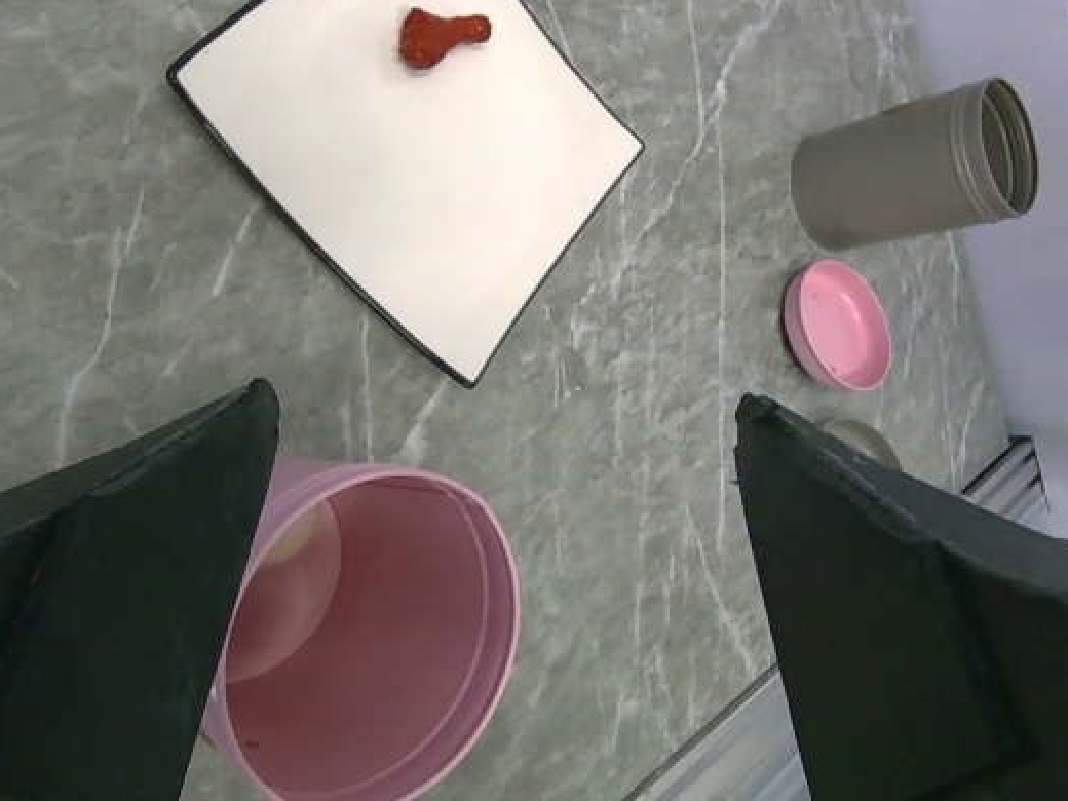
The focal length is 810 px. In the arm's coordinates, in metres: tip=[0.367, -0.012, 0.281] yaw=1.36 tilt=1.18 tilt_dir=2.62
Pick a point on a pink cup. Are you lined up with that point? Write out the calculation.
Pink cup: at (370, 658)
Where the gripper would land, going straight down: (164, 439)
Gap right in the picture ≈ 0.075 m
Gap up in the picture ≈ -0.089 m
Picture right, in the arm's axes = (cos(yaw), sin(yaw)) = (cos(1.36), sin(1.36)) = (0.209, 0.978)
Picture up, in the arm's axes = (-sin(yaw), cos(yaw)) = (-0.978, 0.209)
Move = gap right * picture right + gap up * picture up = 0.075 * (0.209, 0.978) + (-0.089) * (-0.978, 0.209) = (0.103, 0.055) m
Goal = tip + move = (0.367, -0.012) + (0.103, 0.055) = (0.470, 0.043) m
Distance to move = sqrt(0.103^2 + 0.055^2) = 0.117 m
Lined up (within 0.02 m)? 0.117 >= 0.02, so no
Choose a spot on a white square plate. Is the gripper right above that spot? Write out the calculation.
White square plate: at (444, 183)
Where the gripper would land, going straight down: (164, 439)
Gap right in the picture ≈ 0.131 m
Gap up in the picture ≈ 0.147 m
Picture right, in the arm's axes = (cos(yaw), sin(yaw)) = (cos(1.36), sin(1.36)) = (0.209, 0.978)
Picture up, in the arm's axes = (-sin(yaw), cos(yaw)) = (-0.978, 0.209)
Move = gap right * picture right + gap up * picture up = 0.131 * (0.209, 0.978) + 0.147 * (-0.978, 0.209) = (-0.116, 0.159) m
Goal = tip + move = (0.367, -0.012) + (-0.116, 0.159) = (0.251, 0.147) m
Distance to move = sqrt((-0.116)^2 + 0.159^2) = 0.197 m
Lined up (within 0.02 m)? 0.197 >= 0.02, so no
